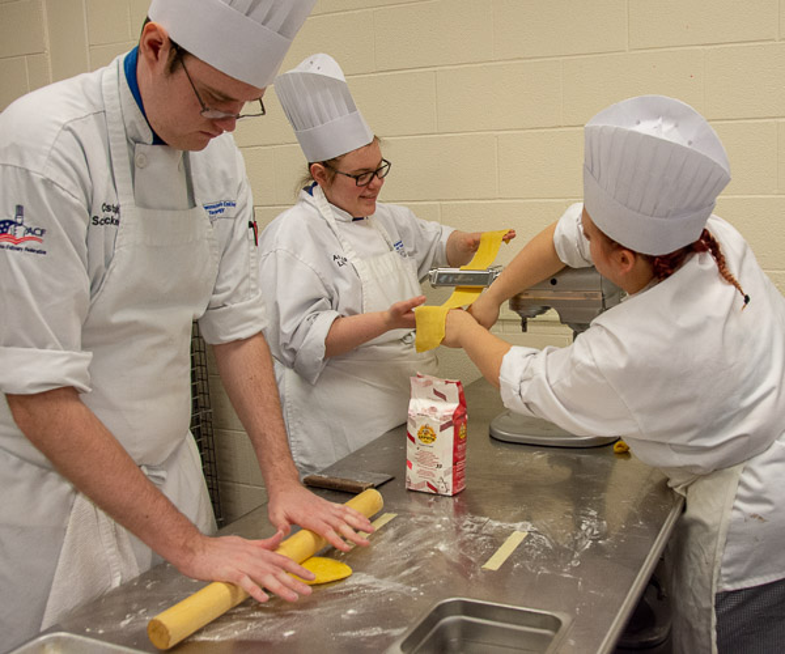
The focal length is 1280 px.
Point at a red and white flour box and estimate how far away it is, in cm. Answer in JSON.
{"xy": [436, 436], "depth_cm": 234.6}
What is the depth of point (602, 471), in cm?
252.5
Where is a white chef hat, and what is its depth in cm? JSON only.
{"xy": [652, 173], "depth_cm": 213.2}
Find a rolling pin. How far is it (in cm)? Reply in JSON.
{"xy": [232, 593], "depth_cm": 195.0}
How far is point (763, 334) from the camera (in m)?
2.270
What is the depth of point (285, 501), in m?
2.230
